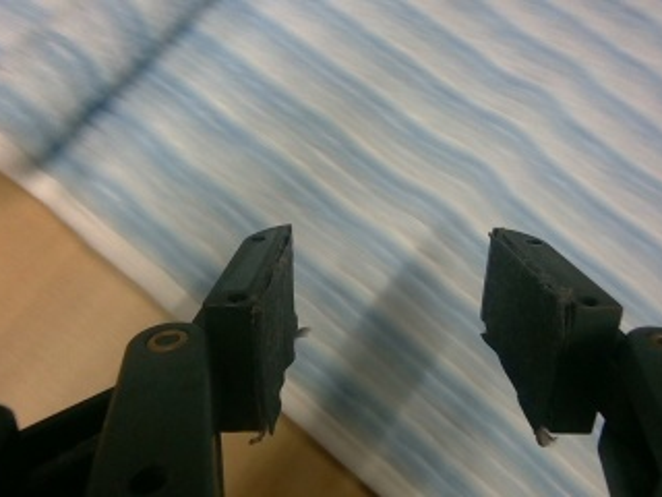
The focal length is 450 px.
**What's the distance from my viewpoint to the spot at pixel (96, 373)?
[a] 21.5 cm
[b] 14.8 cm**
b

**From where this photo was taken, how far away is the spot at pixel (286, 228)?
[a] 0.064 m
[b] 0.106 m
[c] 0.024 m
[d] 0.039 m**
b

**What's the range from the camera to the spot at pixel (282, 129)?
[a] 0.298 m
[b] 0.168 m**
b

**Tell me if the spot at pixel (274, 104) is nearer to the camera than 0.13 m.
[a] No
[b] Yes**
a

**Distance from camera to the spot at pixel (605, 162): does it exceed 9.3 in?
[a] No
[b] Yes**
a

